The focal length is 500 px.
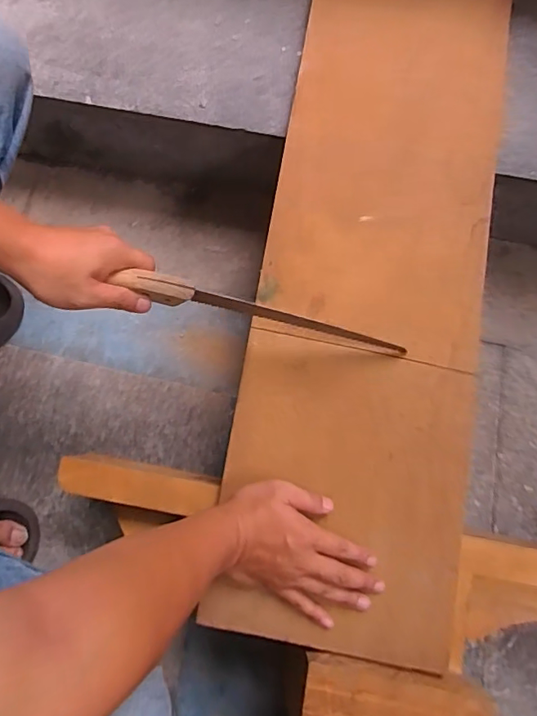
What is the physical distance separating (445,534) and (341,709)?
0.202 metres

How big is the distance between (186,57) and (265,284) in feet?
1.137

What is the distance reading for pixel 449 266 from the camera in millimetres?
601

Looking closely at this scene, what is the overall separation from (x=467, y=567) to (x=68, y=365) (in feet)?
1.965

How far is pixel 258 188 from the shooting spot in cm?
80.5

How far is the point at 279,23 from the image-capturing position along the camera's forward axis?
66.8 cm

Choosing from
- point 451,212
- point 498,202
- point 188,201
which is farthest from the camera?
point 188,201

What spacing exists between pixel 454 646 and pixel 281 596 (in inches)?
7.49

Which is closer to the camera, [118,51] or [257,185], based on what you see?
[118,51]

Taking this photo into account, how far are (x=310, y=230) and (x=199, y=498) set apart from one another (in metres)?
0.340

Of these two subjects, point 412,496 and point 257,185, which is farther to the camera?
point 257,185

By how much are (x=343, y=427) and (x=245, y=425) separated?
11.0 cm

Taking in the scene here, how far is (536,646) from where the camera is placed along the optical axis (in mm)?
733

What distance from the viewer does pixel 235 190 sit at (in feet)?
2.654

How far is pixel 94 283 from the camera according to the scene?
1.502 feet

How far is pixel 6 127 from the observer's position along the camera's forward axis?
0.497m

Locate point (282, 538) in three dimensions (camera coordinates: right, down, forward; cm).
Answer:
(1.3, 17.8, 52.0)

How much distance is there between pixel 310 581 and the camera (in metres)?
0.533

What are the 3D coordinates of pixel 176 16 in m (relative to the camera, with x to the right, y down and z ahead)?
(-0.131, -0.483, 0.670)

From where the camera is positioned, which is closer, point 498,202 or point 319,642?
point 319,642

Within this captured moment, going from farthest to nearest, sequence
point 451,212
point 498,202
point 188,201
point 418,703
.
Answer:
1. point 188,201
2. point 498,202
3. point 451,212
4. point 418,703

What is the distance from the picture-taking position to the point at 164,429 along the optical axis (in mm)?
761

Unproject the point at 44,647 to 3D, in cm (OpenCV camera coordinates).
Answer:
(-12.2, 15.7, 28.2)
